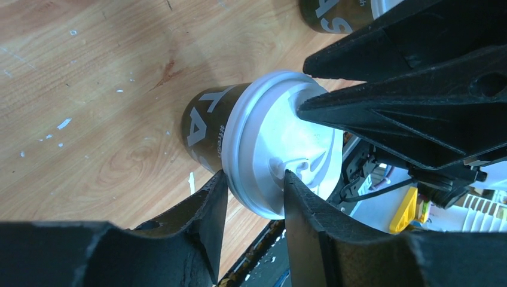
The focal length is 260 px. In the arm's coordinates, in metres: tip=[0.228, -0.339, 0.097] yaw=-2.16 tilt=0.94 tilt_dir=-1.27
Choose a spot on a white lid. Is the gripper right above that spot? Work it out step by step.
White lid: pixel (281, 143)
Spot straight below the gripper: (255, 176)
Offset right in the image ≈ 0.005 m
Offset up in the image ≈ 0.020 m
Image right, in the arm's axes = (cos(yaw), sin(yaw)) = (cos(-2.16), sin(-2.16)) = (-0.556, -0.831)
Image up, in the arm's axes = (-sin(yaw), cos(yaw)) = (0.831, -0.556)
Move = offset right × image right + offset up × image up = 0.005 × (-0.556, -0.831) + 0.020 × (0.831, -0.556) = (0.014, -0.015) m
Goal = tip + move = (0.228, -0.339) + (0.014, -0.015) = (0.242, -0.354) m
Length of the move = √(0.014² + (-0.015)²) = 0.021 m
Lined up (within 0.02 m)? 0.021 ≥ 0.02, so no
